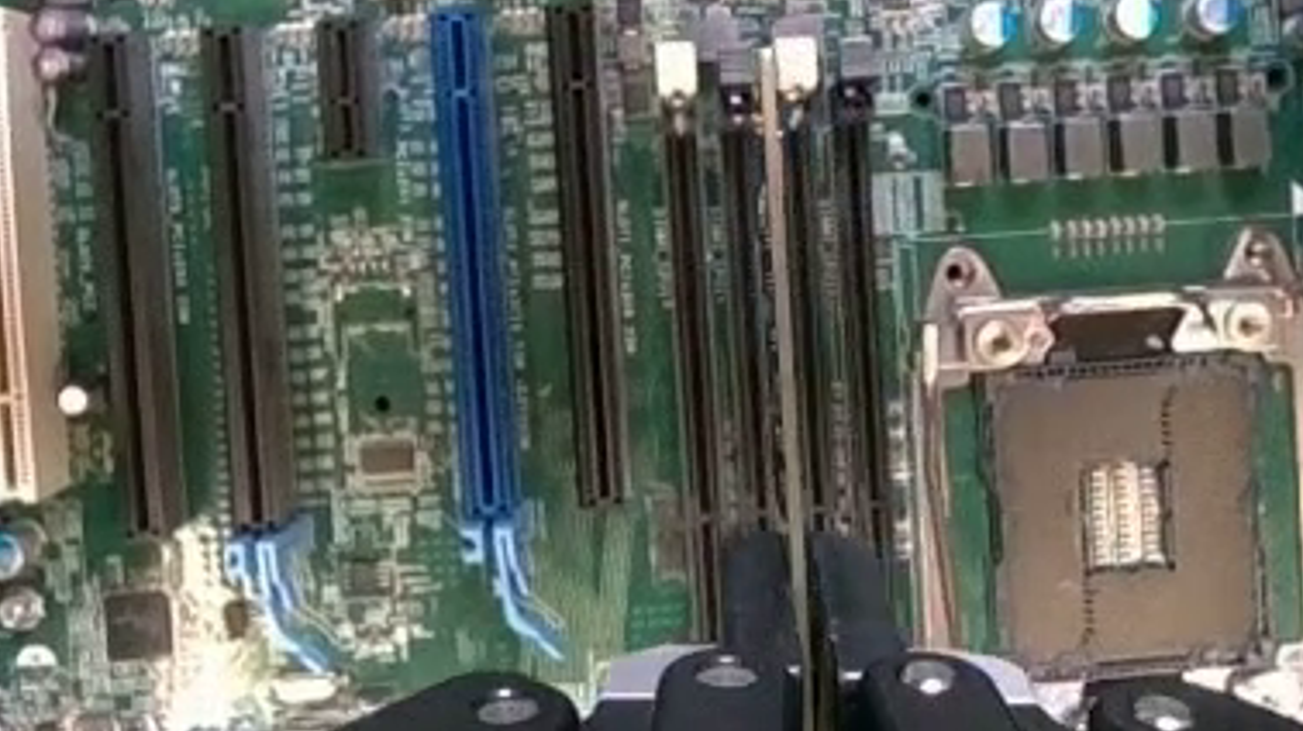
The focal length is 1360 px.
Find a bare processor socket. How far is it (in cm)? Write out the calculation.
Pixel: (1125, 498)
Endpoints: (1000, 524), (1255, 514)
Size in pixels = sqrt((1255 - 1000)^2 + (524 - 514)^2) = 255 px
True size ≈ 4.8 cm
Depth = focal length * true size / size in pixels = 1360 * 4.8 / 255 = 25.6 cm
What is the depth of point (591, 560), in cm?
25.1
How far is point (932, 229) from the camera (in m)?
0.252
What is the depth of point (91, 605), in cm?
24.9
